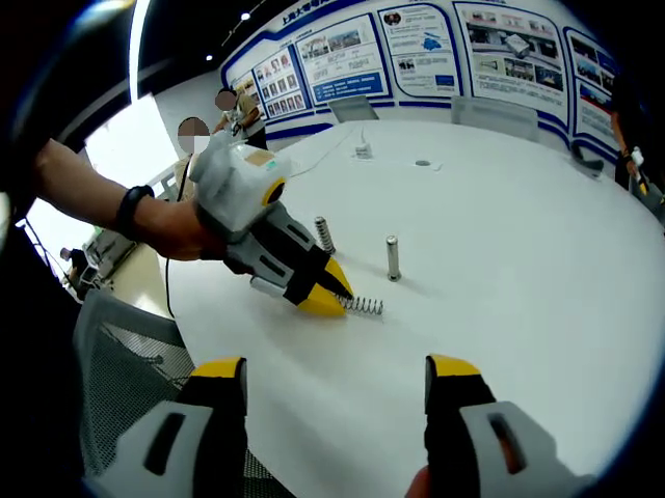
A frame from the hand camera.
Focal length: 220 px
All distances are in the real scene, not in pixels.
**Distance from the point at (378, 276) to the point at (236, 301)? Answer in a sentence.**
The direct distance between the point at (236, 301) and the point at (378, 276) works out to 0.196 m.

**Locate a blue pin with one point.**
This image doesn't seem to have a blue pin in it.

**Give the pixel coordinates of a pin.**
(393, 256)

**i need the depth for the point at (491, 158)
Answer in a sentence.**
The distance between the lens and the point at (491, 158) is 0.443 m.

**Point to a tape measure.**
I don't see a tape measure.

